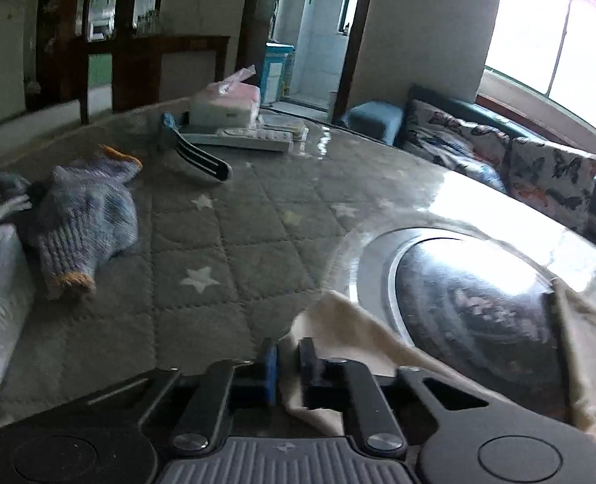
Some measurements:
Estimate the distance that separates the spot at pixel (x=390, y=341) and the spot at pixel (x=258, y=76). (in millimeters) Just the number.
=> 2595
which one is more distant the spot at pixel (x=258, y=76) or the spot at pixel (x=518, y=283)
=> spot at pixel (x=258, y=76)
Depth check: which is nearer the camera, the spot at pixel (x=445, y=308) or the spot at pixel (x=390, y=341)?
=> spot at pixel (x=390, y=341)
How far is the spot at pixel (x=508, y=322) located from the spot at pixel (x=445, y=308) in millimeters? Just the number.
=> 66
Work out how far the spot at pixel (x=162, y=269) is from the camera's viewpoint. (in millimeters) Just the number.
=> 209
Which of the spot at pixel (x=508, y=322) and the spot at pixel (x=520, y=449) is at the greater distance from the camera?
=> spot at pixel (x=508, y=322)
